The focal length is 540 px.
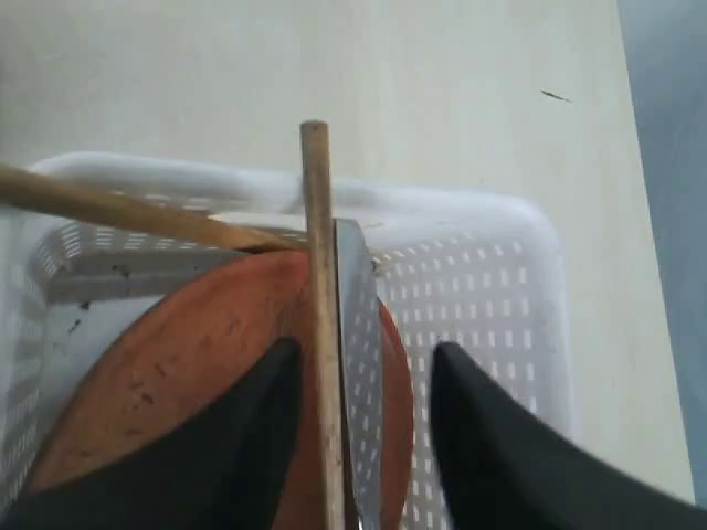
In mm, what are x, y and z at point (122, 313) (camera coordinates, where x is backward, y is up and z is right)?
(-184, -23, -77)

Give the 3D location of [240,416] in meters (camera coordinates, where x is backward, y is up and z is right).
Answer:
(-0.087, -0.028, -0.018)

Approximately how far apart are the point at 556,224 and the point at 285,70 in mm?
165

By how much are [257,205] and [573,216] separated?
0.728 feet

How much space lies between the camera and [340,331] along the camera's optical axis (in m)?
0.17

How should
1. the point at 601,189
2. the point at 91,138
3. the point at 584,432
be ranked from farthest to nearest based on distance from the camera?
the point at 601,189, the point at 584,432, the point at 91,138

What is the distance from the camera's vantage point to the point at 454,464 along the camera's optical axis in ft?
0.38

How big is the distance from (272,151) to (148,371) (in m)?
0.11

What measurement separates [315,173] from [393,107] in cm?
13.8

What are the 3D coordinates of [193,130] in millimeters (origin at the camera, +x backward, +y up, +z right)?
(-204, 42, -59)

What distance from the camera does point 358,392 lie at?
17.6 centimetres

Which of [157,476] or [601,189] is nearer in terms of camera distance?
[157,476]

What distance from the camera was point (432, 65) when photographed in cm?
26.5

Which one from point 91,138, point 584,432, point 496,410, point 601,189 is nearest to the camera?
point 496,410

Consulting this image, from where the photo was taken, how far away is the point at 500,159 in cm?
28.0

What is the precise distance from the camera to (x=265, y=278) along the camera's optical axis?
6.08 inches

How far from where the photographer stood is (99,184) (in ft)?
0.35

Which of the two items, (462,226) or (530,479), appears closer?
(530,479)

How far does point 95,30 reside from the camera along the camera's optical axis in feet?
0.63

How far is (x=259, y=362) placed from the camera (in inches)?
4.08

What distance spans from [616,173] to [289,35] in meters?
0.21

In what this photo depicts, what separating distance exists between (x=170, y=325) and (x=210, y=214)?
1.15 inches

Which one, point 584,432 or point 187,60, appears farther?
point 584,432
